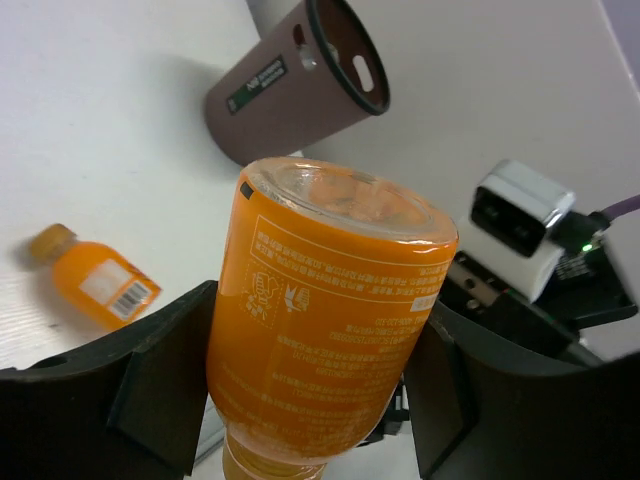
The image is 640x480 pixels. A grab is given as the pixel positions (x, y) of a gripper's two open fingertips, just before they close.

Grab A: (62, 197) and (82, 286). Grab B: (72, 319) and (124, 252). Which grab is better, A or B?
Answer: B

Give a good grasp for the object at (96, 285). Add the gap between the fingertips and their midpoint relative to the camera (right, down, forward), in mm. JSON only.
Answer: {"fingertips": [[89, 236], [116, 326]], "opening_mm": 90, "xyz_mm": [-210, 34, 370]}

